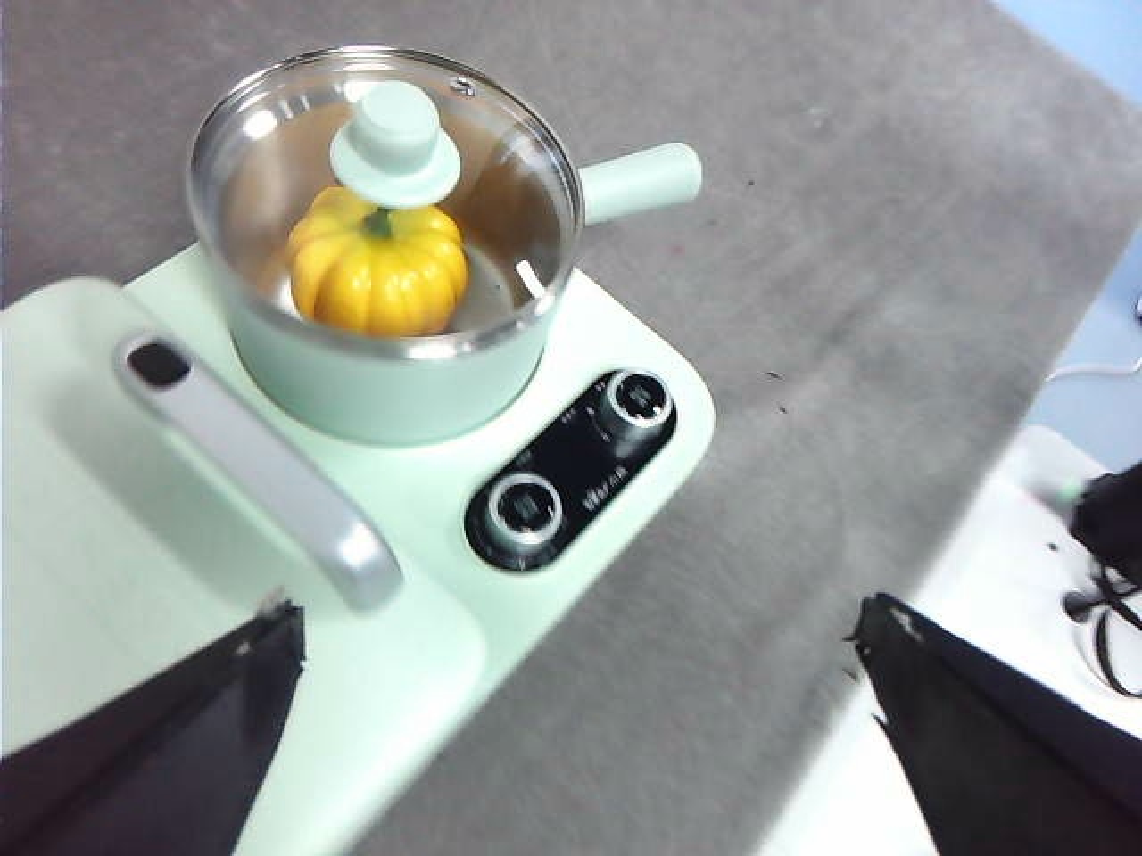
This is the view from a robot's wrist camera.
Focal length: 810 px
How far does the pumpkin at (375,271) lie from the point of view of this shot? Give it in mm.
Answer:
Looks like 355 millimetres.
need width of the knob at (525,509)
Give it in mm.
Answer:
It measures about 33 millimetres.
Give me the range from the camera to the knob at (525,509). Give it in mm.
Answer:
About 359 millimetres.
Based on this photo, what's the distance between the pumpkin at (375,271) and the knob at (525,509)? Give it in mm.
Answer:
I get 123 millimetres.
